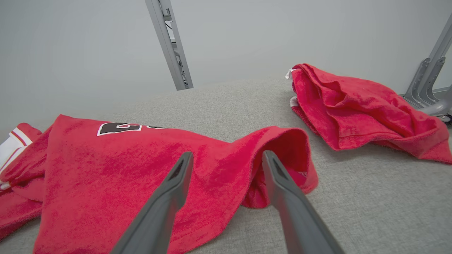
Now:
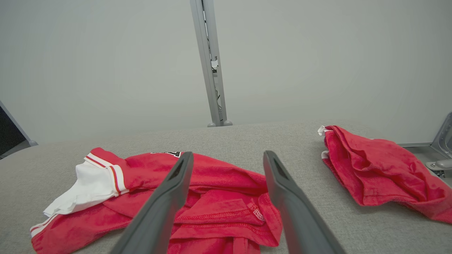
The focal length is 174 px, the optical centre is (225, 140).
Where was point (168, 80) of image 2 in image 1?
[116, 45]
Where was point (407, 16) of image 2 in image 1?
out of view
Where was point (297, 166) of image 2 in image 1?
[262, 119]
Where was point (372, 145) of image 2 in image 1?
[346, 80]
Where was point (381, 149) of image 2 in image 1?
[357, 85]
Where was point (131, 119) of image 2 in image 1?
[83, 98]
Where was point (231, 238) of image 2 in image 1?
hidden
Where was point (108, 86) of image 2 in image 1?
[45, 60]
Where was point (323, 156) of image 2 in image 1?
[292, 104]
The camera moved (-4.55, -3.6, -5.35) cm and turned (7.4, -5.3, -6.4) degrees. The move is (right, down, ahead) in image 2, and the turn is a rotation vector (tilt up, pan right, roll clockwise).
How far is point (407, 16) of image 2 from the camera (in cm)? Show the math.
In image 1: out of view, so can't triangulate
Depth ≈ 51.9 cm
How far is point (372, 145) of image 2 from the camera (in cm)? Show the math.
In image 1: (346, 80)
Lens distortion: small
Corrected for the turn = (346, 80) rotated by (-7.4, 5.3, 6.4) degrees = (372, 116)
Parallax in y = 116 - 145 = -29 px
Pixels from centre = 116 - 140 = -24 px
Depth = (focal length × move down - pixels from centre × move ahead) / parallax = (174 × (-3.6) - (-24) × (-5.35)) / (-29) = (-626.4 - 128.4) / (-29) = -754.8 / (-29) = 26.0 cm
